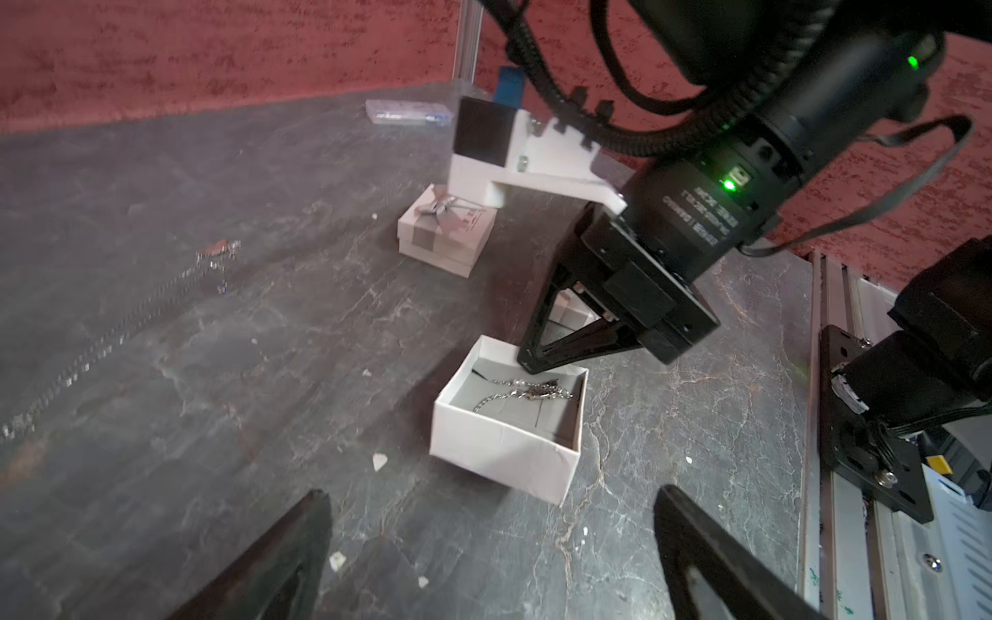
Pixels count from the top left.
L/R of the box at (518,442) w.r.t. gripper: Right.
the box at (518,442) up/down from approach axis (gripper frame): 45 mm down.
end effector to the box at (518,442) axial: 63 mm.
